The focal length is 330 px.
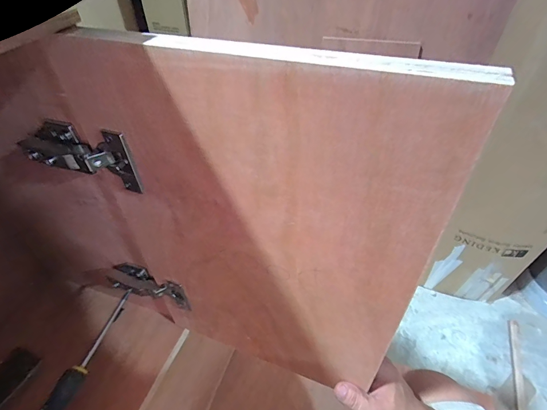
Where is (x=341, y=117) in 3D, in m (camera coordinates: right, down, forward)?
(0.036, -0.047, 0.178)

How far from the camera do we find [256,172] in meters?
0.23

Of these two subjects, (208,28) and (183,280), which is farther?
(208,28)

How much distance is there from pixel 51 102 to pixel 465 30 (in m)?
1.01

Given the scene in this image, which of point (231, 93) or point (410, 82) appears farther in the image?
point (231, 93)

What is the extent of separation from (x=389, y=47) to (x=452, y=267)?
2.293ft

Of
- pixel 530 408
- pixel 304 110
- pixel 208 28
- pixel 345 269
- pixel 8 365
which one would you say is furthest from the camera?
pixel 208 28

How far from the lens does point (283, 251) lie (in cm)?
27.5

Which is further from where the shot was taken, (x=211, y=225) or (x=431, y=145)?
(x=211, y=225)

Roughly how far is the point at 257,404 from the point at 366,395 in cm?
50.0

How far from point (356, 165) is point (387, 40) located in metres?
0.97

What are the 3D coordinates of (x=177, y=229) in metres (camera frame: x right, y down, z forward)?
(-0.093, 0.024, 0.318)

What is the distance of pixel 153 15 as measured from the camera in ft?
6.08

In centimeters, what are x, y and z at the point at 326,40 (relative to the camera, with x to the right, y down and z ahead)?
(16.7, -52.3, 106.3)

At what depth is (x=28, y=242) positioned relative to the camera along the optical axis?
0.47 meters

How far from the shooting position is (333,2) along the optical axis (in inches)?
40.18

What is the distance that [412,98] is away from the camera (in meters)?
0.16

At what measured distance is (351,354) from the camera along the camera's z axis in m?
0.35

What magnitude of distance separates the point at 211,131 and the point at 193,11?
130.6 cm

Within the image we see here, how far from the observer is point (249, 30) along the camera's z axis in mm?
1233

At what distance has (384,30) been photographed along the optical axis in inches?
40.28

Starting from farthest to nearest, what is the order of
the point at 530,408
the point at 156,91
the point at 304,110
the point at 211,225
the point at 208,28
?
the point at 208,28 → the point at 530,408 → the point at 211,225 → the point at 156,91 → the point at 304,110

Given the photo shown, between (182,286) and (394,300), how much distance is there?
256mm
